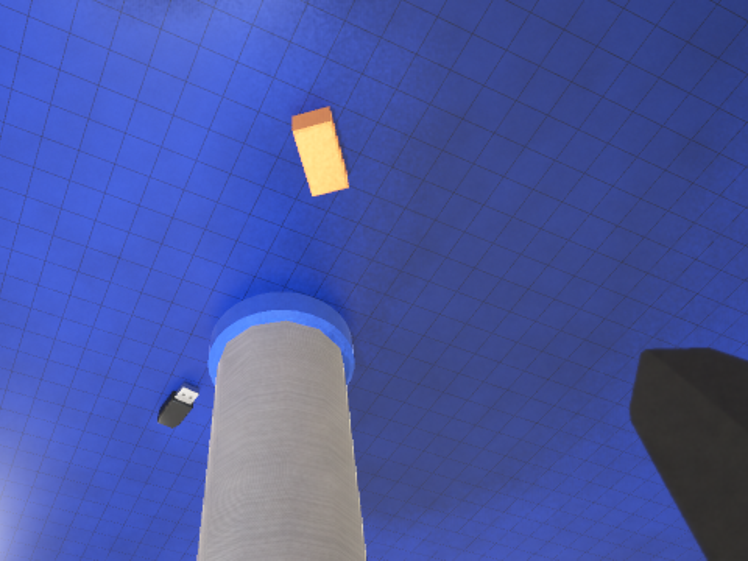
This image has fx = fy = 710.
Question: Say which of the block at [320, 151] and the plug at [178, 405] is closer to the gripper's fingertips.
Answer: Looks like the block.

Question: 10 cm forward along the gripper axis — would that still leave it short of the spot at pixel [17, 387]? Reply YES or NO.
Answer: YES

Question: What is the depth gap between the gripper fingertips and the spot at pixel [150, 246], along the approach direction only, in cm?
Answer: 28.5 cm along the approach axis.

